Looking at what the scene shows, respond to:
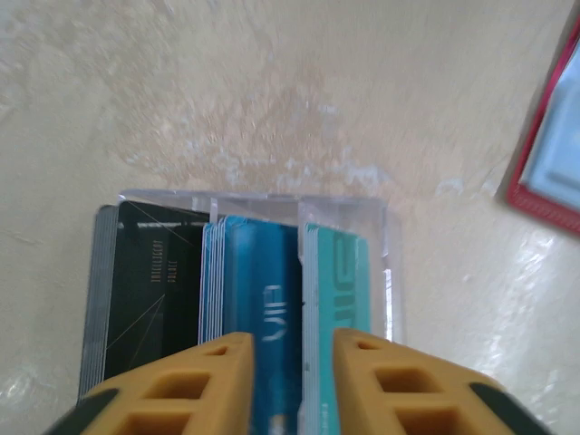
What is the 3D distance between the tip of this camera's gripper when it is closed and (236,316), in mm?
35

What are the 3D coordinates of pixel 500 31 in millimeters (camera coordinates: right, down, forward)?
(124, -107, 202)

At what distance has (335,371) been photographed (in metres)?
0.087

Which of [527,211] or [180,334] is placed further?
[527,211]

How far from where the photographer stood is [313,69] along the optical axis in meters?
0.203

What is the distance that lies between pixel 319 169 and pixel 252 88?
0.061m

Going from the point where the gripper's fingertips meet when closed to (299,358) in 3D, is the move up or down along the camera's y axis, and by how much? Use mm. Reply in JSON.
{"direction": "down", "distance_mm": 22}

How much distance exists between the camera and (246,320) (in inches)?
4.97

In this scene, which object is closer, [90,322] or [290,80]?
[90,322]

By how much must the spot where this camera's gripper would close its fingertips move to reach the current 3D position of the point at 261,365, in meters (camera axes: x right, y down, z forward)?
(-0.010, 0.021, 0.036)

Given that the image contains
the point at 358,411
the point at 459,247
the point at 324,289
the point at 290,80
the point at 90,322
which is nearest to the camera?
the point at 358,411

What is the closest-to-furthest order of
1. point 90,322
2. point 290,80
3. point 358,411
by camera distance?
point 358,411
point 90,322
point 290,80

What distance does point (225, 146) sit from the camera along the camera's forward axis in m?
0.197

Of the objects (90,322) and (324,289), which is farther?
(324,289)

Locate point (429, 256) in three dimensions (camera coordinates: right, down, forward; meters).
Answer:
(0.074, 0.021, 0.182)

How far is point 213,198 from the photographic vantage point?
19.3 centimetres

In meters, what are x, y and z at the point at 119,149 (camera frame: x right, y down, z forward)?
(-0.095, -0.037, 0.199)

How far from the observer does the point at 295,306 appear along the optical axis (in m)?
0.145

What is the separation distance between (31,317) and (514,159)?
0.892ft

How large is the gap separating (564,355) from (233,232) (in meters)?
0.173

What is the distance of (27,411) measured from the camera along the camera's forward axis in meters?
0.177

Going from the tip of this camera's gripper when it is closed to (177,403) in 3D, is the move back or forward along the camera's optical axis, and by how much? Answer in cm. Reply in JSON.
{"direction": "back", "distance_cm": 3.5}

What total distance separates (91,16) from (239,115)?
0.115m

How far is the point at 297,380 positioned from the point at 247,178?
0.343 ft

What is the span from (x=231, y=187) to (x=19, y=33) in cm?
16.6

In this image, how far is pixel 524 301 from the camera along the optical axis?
0.579ft

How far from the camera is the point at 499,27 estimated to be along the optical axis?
20.3cm
